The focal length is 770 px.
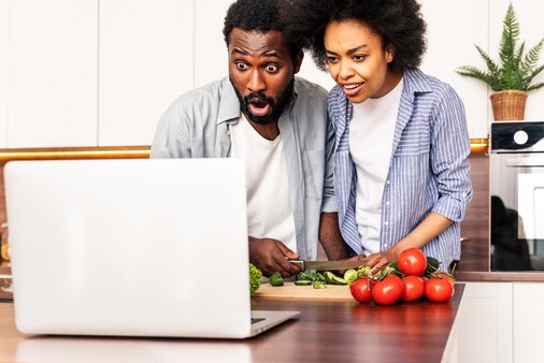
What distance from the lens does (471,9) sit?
298 centimetres

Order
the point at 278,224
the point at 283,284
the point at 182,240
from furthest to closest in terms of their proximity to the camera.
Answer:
the point at 278,224
the point at 283,284
the point at 182,240

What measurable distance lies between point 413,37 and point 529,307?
1.25 m

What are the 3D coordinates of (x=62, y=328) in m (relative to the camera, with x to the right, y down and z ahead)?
(-0.27, 0.19, 0.99)

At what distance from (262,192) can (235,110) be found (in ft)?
0.78

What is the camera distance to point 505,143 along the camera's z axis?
2769 mm

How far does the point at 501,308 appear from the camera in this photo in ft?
8.73

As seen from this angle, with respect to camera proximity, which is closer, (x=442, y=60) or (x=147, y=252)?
(x=147, y=252)

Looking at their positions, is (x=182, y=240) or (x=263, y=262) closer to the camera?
(x=182, y=240)

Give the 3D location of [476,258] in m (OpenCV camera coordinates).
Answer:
(0.86, 0.32, 3.25)

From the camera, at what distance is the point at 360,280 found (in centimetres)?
136

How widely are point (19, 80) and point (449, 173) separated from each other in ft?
7.20

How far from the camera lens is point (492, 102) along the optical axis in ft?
9.51

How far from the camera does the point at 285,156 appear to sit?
2.12m

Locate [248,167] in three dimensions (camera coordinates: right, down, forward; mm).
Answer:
(-63, -39, 2111)

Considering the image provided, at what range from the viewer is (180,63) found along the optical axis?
325cm

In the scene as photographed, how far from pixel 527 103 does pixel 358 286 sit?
1829 millimetres

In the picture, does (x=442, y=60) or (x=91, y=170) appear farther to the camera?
(x=442, y=60)

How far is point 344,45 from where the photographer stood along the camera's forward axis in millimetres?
1736

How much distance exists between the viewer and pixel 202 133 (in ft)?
6.76

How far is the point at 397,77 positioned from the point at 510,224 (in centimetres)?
105

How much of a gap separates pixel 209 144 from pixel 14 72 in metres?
1.67

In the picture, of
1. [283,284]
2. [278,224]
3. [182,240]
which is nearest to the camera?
[182,240]
